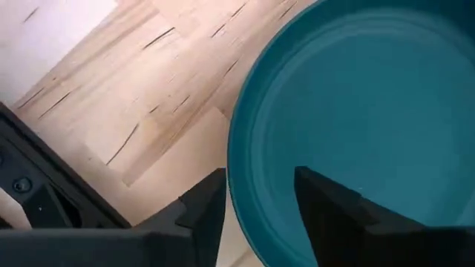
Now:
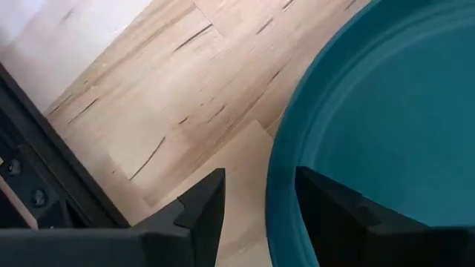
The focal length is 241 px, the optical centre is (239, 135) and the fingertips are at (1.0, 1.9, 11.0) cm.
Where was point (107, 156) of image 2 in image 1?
[83, 145]
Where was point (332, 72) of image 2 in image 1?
[271, 68]
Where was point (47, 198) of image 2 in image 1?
[32, 184]
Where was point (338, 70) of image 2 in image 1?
[275, 66]
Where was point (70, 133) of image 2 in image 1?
[43, 126]
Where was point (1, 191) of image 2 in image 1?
out of view
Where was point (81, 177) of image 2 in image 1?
[59, 166]
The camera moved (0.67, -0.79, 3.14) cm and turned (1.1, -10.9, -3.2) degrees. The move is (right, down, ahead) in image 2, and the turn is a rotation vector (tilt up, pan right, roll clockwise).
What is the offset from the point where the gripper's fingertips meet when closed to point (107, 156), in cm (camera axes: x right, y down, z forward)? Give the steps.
In image 1: (83, 145)
Lens distortion: small
Corrected for the turn = (83, 145) rotated by (-1.1, 10.9, 3.2) degrees = (141, 142)
Shift in x = 141 − 107 = 34 px
Pixels from centre = 141 − 239 = -98 px
Depth = (focal length × move right − pixels from centre × move ahead) / shift = (241 × 0.67 − (-98) × 3.14) / 34 = (161.47 − (-307.72)) / 34 = 469.19 / 34 = 13.8 cm
Right of the camera = (x − centre x) × depth / focal length = (107 − 239) × 13.8 / 241 = -7.6 cm
Down from the camera = (y − centre y) × depth / focal length = (156 − 135) × 13.8 / 241 = 1.2 cm
Offset = (right, down, depth) − fingertips = (-7.6, 1.2, 13.8) − (1.0, 1.9, 11.0) = (-8.6, -0.7, 2.8) cm
Is that point where the fingertips would close? no
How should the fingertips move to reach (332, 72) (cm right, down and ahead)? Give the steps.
In image 1: (271, 68)
Lens distortion: small
Corrected for the turn = (271, 68) rotated by (-1.1, 10.9, 3.2) degrees = (323, 73)
Shift in x = 323 − 332 = -9 px, too small to triangulate
Depth by eye ≈ 11.4 cm
Right of the camera = (x − centre x) × depth / focal length = (332 − 239) × 11.4 / 241 = 4.4 cm
Down from the camera = (y − centre y) × depth / focal length = (72 − 135) × 11.4 / 241 = -3.0 cm
Offset = (right, down, depth) − fingertips = (4.4, -3.0, 11.4) − (1.0, 1.9, 11.0) = (3.4, -4.9, 0.4) cm
Is that point where the fingertips would close? no
